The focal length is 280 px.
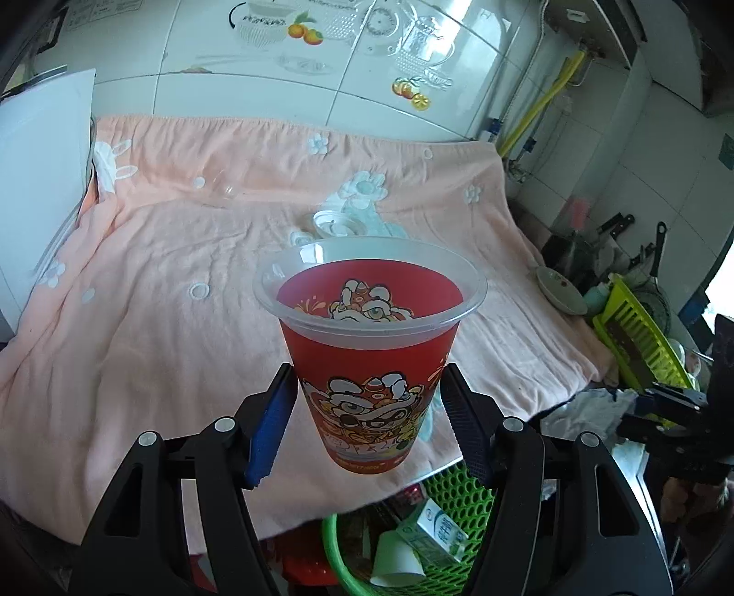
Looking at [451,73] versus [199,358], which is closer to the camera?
[199,358]

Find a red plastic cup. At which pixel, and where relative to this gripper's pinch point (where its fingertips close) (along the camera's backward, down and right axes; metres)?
(367, 367), offset (0.045, -0.013, 0.000)

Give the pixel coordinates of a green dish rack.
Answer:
(638, 335)

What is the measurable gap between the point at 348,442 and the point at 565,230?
34.43 inches

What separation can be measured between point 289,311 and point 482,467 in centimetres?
7.3

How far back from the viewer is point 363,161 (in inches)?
19.42

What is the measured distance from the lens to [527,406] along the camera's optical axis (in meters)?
0.31

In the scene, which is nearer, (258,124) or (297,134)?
(258,124)

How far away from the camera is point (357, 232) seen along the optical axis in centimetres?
48.8

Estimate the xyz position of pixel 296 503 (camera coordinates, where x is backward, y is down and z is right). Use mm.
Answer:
(-157, 148, -52)

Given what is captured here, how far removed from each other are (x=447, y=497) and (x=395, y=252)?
0.44m

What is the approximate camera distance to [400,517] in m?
0.32

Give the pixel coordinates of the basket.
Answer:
[333, 552]

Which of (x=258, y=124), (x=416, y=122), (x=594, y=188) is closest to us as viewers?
(x=258, y=124)

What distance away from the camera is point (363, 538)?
0.31m

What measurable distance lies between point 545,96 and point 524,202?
0.38 metres

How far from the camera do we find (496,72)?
17.87 inches

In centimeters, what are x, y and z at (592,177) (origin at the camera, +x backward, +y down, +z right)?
(-59.9, -36.1, 67.7)

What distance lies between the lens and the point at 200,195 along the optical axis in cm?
40.4

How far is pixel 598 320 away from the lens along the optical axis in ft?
1.70
